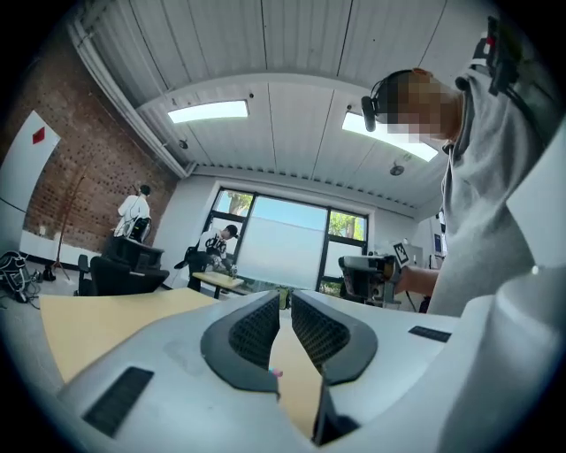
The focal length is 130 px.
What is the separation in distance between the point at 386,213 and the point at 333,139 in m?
2.088

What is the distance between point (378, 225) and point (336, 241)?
999mm

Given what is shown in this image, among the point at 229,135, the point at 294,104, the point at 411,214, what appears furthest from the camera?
the point at 411,214

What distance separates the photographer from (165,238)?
2.391 metres

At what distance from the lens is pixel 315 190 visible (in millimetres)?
2634

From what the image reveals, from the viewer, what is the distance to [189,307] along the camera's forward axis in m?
0.618

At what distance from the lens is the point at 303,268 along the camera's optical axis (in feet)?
8.466

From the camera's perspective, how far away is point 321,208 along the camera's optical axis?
294.0cm

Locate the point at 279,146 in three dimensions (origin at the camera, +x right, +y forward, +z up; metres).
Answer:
(-0.116, 1.964, 1.268)

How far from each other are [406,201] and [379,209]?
676 mm

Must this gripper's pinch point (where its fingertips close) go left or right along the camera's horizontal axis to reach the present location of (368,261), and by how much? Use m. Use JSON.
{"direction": "right", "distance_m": 0.163}

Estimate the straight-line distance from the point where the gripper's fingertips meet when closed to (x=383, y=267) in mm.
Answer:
258

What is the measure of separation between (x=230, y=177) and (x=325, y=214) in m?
2.269

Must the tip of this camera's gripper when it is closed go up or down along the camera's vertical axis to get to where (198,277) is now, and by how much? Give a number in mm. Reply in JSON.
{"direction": "down", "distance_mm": 650}

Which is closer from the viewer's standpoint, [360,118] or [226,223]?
[360,118]

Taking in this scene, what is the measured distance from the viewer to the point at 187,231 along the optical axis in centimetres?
246.5

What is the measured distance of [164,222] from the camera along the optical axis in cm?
249.1

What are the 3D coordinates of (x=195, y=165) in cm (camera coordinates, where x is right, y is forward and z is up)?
(-221.9, 273.8, 145.1)

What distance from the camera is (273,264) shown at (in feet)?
8.497

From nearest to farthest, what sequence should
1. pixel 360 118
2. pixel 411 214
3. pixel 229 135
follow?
pixel 360 118, pixel 229 135, pixel 411 214

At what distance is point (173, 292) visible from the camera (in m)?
0.706

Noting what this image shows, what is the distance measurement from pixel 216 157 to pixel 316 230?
263.0 centimetres

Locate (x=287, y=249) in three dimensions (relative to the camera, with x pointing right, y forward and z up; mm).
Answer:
(16, 2679, -498)

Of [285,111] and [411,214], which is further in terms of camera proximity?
[411,214]

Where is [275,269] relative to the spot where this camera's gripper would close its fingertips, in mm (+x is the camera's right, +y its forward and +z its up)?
(-238, 2459, -819)

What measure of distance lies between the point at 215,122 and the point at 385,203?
359.0cm
